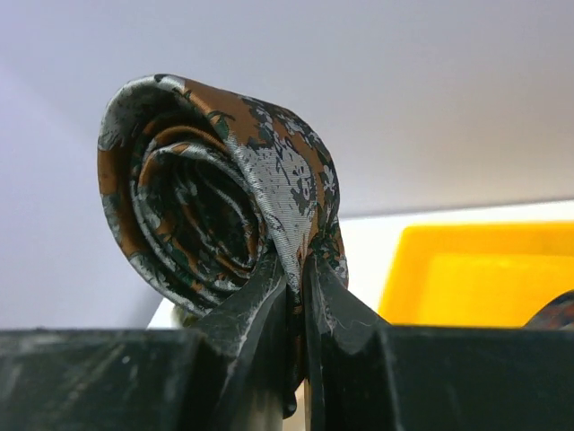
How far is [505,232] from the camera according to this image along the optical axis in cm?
48.8

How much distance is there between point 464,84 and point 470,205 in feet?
0.711

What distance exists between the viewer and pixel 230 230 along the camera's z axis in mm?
145

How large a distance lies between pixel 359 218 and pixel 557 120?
1.177ft

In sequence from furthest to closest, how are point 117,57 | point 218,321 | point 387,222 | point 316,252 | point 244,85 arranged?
1. point 387,222
2. point 117,57
3. point 244,85
4. point 316,252
5. point 218,321

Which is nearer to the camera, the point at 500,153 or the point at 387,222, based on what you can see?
the point at 500,153

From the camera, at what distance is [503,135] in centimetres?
49.0

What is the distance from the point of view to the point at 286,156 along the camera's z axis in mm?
121

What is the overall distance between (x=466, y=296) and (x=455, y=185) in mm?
168

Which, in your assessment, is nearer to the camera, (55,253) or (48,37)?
(48,37)

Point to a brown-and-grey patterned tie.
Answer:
[213, 180]

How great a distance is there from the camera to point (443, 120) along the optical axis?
504 millimetres

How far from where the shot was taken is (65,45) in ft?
2.072

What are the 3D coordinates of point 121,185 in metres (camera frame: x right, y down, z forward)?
(-0.060, -0.011, 0.143)

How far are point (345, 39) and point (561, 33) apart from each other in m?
0.227

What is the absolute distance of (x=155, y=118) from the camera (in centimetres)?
13.4

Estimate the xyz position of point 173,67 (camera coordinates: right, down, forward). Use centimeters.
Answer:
(-17.1, -22.3, 59.2)

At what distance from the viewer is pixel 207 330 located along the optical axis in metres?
0.077
